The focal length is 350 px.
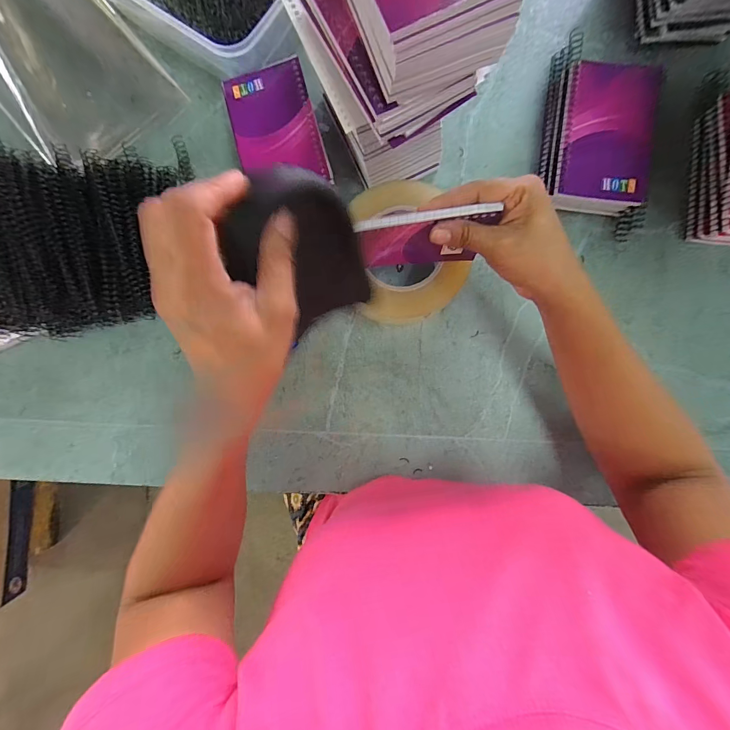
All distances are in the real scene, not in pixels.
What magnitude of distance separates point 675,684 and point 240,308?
0.810ft

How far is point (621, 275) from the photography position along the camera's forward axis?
0.365 m

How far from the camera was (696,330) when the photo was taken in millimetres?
360

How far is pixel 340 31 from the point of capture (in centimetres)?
24.2

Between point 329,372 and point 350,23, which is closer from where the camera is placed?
point 350,23

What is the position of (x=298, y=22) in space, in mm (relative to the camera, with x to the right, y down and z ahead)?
(-53, -273, 277)

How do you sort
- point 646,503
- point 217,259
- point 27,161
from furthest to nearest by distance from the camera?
point 27,161 > point 646,503 > point 217,259

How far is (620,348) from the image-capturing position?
25.5 centimetres

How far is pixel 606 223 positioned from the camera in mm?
368

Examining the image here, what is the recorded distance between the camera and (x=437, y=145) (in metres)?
0.348

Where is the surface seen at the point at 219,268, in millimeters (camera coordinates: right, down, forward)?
(-68, -46, 164)

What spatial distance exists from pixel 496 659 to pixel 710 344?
0.390 m

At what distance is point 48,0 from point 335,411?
60.3 centimetres

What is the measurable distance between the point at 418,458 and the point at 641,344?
26.0 centimetres

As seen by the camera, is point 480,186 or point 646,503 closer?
point 480,186

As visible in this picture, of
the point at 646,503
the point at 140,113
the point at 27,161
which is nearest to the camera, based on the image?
the point at 646,503

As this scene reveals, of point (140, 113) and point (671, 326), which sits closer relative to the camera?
point (671, 326)

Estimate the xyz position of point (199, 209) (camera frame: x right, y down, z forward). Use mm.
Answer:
(-70, -66, 148)

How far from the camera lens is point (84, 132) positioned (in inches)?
15.86

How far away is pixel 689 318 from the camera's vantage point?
36.0 cm

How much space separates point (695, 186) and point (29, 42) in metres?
0.770

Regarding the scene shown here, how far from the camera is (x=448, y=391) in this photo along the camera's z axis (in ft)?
1.210

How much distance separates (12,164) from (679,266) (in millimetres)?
661
